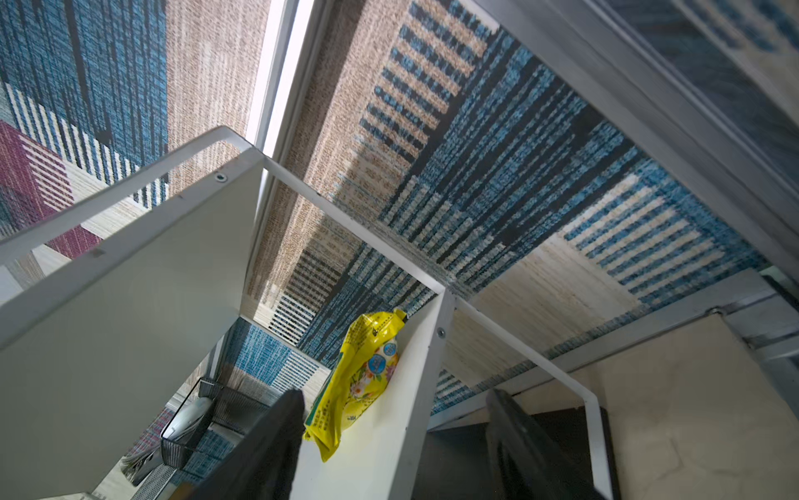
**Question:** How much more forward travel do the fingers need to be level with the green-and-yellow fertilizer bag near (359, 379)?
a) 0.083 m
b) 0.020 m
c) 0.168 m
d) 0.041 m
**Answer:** a) 0.083 m

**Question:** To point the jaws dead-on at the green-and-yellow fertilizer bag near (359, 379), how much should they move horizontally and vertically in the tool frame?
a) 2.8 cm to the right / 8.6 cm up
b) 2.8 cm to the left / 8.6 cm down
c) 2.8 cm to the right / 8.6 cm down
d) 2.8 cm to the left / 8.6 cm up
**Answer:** b) 2.8 cm to the left / 8.6 cm down

